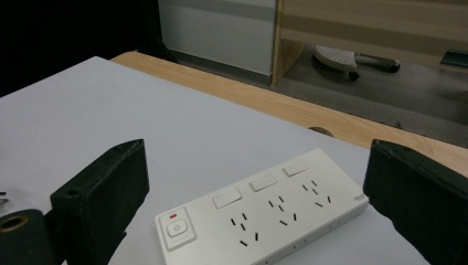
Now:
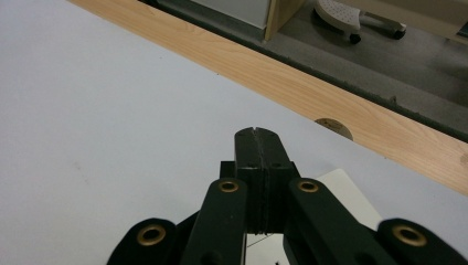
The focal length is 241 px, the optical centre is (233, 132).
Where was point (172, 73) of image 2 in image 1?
[205, 105]
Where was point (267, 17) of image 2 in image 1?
[272, 65]
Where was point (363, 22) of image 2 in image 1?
[360, 62]
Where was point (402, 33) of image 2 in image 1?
[397, 67]
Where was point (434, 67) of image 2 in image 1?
[433, 94]
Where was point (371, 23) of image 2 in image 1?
[368, 62]
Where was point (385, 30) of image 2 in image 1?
[382, 66]
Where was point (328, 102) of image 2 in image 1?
[315, 116]
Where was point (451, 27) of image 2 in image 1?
[434, 58]
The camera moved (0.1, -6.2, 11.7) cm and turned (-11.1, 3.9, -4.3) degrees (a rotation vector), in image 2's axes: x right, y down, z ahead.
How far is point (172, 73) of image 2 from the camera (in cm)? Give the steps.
In image 1: (205, 105)
Lens distortion: small
Without the rotation = (205, 105) rotated by (11.1, -3.9, 4.3) degrees = (191, 53)
Disparity in y = 53 − 73 = -20 px
Pixels from centre = 53 − 132 = -79 px
Depth = (focal length × move down − pixels from centre × move ahead) ÷ disparity = (241 × (-6.2) − (-79) × 11.7) ÷ (-20) = (-1494.2 − (-924.3)) ÷ (-20) = -569.9 ÷ (-20) = 28.5 cm
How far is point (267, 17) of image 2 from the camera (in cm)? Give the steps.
In image 1: (272, 65)
Lens distortion: small
Without the rotation = (272, 65) rotated by (11.1, -3.9, 4.3) degrees = (265, 15)
Disparity in x = 265 − 267 = -2 px, too small to triangulate
Depth by eye ≈ 135.7 cm
